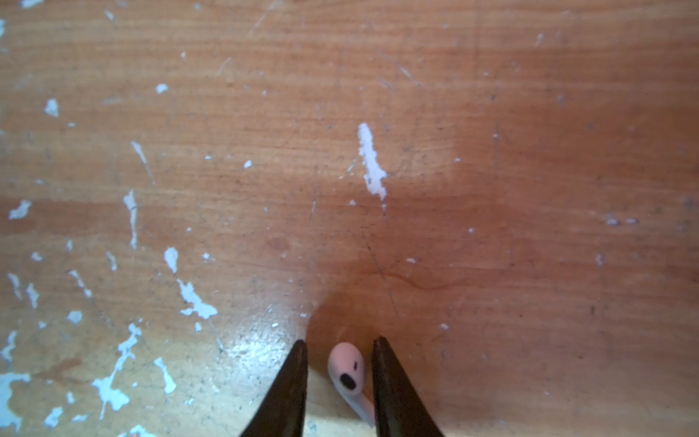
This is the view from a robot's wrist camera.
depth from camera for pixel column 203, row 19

3.9 in.

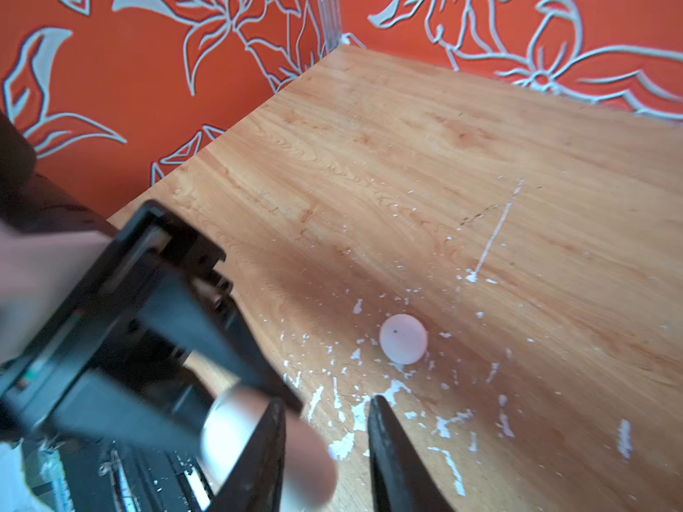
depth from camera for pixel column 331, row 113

22.8 in.

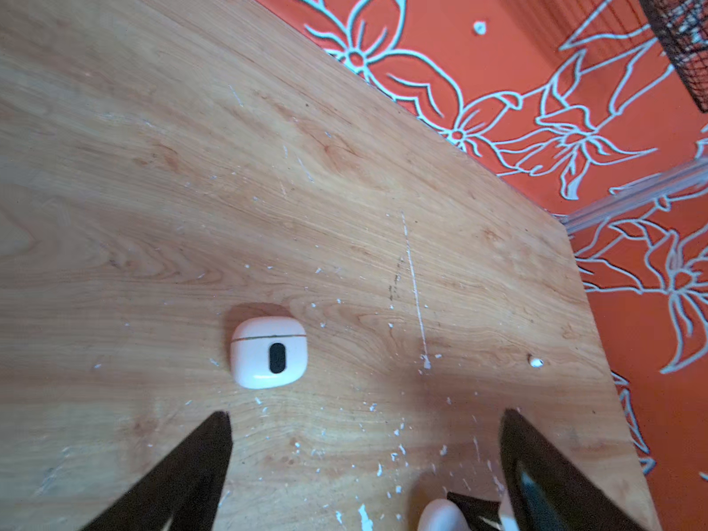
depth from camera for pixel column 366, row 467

9.8 in.

